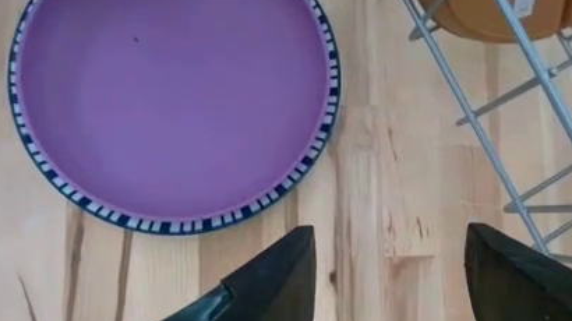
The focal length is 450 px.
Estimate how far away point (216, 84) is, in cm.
32.1
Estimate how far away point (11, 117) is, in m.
0.307
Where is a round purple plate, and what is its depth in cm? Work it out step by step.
Pixel: (173, 80)
Opposite edges: (10, 80), (339, 80)
Apparent size = 339 - 10 = 329 px
Actual size ≈ 21.0 cm
Depth = focal length × actual size / apparent size = 450 × 21.0 / 329 = 28.7 cm
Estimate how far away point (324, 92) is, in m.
0.320
